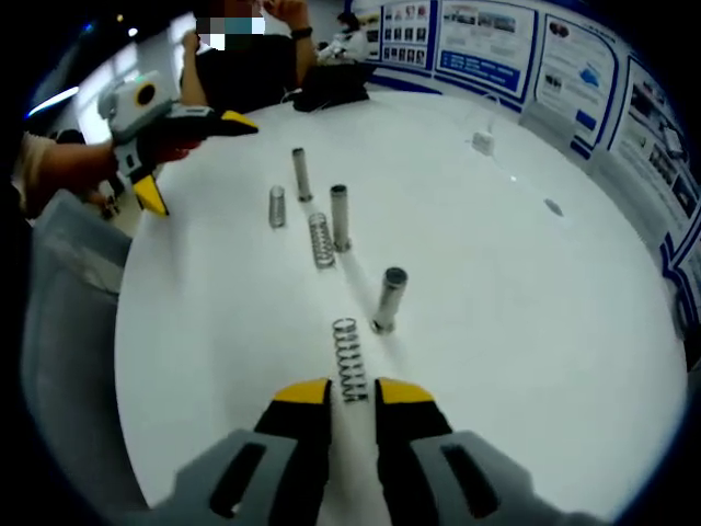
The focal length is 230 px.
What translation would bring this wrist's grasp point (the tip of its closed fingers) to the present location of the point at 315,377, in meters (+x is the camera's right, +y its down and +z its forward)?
(-0.028, 0.004, 0.004)

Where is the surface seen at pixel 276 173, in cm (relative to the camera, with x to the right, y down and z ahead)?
(-10.1, -12.5, 26.9)

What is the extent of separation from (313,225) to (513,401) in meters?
0.217

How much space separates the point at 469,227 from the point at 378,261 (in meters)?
0.107

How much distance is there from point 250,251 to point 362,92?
0.608 meters

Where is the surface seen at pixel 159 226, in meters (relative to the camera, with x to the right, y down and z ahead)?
(-0.255, -0.058, 0.218)

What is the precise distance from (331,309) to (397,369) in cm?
6.0

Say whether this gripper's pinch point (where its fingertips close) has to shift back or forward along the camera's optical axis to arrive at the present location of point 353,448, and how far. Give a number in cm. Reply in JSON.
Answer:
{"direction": "back", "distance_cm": 2.2}

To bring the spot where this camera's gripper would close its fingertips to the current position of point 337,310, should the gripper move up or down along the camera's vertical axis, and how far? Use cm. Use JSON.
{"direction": "up", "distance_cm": 3.4}

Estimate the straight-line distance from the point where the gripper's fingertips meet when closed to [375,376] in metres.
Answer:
0.011

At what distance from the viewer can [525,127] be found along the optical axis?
1.122 meters

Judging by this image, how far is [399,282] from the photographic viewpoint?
0.339ft

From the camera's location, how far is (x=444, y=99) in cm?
66.2

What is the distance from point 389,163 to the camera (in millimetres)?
282

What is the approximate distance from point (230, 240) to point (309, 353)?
13.5cm

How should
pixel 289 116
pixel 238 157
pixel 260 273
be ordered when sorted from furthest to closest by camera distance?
pixel 289 116, pixel 238 157, pixel 260 273

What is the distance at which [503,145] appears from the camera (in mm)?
390

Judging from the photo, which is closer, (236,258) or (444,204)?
(236,258)

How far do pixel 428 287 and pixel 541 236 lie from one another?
0.607 feet

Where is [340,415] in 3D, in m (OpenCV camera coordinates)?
(-0.008, 0.085, 0.116)

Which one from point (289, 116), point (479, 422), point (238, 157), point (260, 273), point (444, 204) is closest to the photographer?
point (479, 422)

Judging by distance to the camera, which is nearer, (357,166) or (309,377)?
(309,377)

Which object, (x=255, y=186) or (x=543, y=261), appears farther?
(x=255, y=186)

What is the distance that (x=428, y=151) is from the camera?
1.027 ft

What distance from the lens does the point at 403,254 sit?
0.188m

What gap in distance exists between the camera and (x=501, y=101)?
4.496 feet

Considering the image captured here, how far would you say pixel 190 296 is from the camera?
161mm
